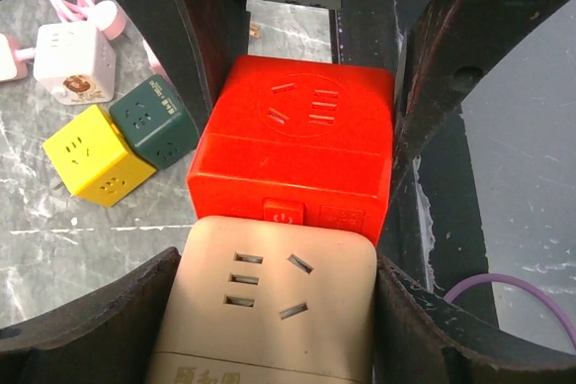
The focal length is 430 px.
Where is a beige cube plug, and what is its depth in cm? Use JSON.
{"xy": [260, 378], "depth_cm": 10.1}
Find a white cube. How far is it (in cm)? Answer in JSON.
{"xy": [73, 51], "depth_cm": 39.3}
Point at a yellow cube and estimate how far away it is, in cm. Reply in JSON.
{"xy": [97, 163], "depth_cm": 35.3}
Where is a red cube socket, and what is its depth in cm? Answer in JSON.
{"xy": [291, 163], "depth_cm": 12.4}
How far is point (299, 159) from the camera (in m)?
0.125
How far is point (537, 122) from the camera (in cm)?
41.6
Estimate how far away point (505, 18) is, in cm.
9.4
